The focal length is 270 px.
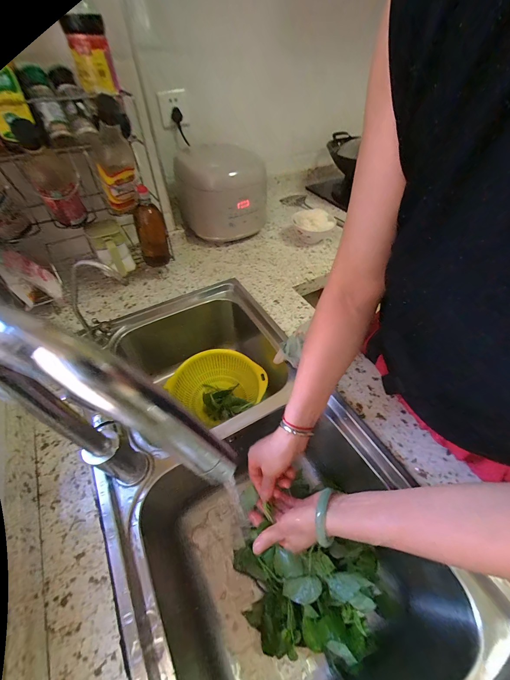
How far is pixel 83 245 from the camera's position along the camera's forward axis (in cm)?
65.4

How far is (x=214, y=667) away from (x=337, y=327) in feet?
1.773

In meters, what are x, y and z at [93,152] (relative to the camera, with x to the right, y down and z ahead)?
(-0.308, -0.356, 0.504)

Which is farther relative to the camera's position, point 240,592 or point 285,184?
point 285,184

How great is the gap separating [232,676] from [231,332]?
63.0cm

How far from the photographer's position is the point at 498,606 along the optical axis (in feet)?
1.018

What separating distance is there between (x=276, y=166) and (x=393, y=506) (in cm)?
116.1

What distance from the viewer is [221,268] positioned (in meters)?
0.732

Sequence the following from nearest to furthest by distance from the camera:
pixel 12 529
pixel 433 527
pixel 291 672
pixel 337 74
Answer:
pixel 433 527
pixel 12 529
pixel 291 672
pixel 337 74

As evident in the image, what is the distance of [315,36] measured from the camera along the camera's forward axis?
3.174 ft

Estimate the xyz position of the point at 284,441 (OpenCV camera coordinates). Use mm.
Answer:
(42, 146, 384)

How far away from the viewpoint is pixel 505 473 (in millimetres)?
340

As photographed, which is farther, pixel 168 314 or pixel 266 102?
pixel 266 102

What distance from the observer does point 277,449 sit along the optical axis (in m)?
0.386

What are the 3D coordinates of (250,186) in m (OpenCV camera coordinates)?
(-0.011, -0.416, 0.721)

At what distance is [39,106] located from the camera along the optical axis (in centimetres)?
42.4

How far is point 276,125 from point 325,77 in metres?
0.348

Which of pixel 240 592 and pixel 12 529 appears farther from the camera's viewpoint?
pixel 240 592

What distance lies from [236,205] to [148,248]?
0.890 feet

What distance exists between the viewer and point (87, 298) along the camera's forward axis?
64.4 centimetres

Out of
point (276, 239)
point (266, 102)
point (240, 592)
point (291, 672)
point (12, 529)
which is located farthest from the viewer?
point (266, 102)

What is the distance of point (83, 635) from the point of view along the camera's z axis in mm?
288

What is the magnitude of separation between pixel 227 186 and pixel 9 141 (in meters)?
0.418
